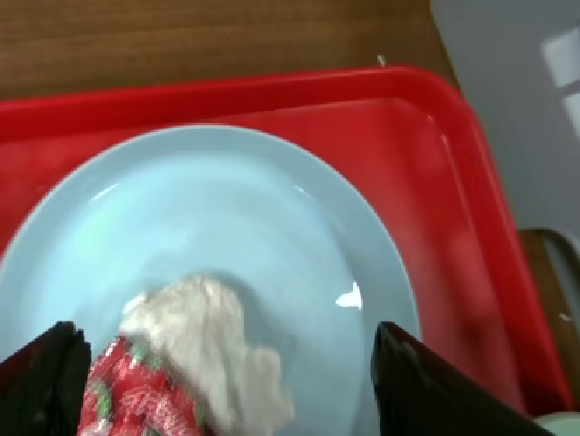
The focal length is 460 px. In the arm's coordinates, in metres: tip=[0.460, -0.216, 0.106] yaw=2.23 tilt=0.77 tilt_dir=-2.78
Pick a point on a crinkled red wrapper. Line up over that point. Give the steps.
Crinkled red wrapper: pixel (137, 403)
Spot straight below the gripper: (165, 329)
Gap right in the image ≈ -0.009 m
Gap up in the image ≈ -0.027 m
Image right, in the arm's axes = (cos(yaw), sin(yaw)) = (cos(2.23), sin(2.23)) = (-0.612, 0.790)
Image up, in the arm's axes = (-sin(yaw), cos(yaw)) = (-0.790, -0.612)
Move = gap right × image right + gap up × image up = -0.009 × (-0.612, 0.790) + (-0.027) × (-0.790, -0.612) = (0.027, 0.009) m
New position = tip + move = (0.460, -0.216) + (0.027, 0.009) = (0.487, -0.207) m
Distance to move = √(0.027² + 0.009²) = 0.028 m
Lined up before the move (within 0.02 m)? 0.028 ≥ 0.02, so no
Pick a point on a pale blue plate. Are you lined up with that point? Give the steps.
Pale blue plate: pixel (209, 199)
Spot straight below the gripper: (165, 329)
Gap right in the image ≈ 0.019 m
Gap up in the image ≈ 0.057 m
Image right, in the arm's axes = (cos(yaw), sin(yaw)) = (cos(2.23), sin(2.23)) = (-0.612, 0.790)
Image up, in the arm's axes = (-sin(yaw), cos(yaw)) = (-0.790, -0.612)
Move = gap right × image right + gap up × image up = 0.019 × (-0.612, 0.790) + 0.057 × (-0.790, -0.612) = (-0.057, -0.020) m
New position = tip + move = (0.460, -0.216) + (-0.057, -0.020) = (0.403, -0.236) m
Distance to move = √((-0.057)² + (-0.020)²) = 0.060 m
Lined up (within 0.02 m)? 0.060 ≥ 0.02, so no
